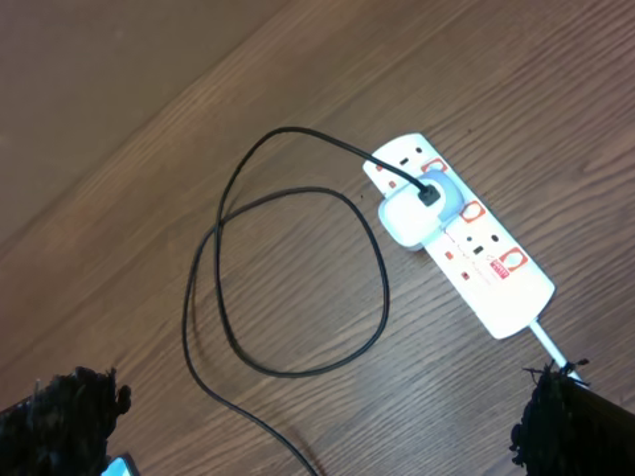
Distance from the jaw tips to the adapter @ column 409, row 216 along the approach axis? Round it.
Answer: The approach-axis offset between the TCP and the adapter @ column 409, row 216 is 27 centimeters.
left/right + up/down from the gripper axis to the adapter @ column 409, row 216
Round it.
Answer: Aligning the claw with the adapter @ column 409, row 216 in the end effector's frame takes 7 centimeters to the right and 7 centimeters down.
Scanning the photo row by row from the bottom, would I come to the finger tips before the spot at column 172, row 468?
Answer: No.
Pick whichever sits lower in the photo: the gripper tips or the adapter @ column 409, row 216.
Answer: The gripper tips are lower in the photo.
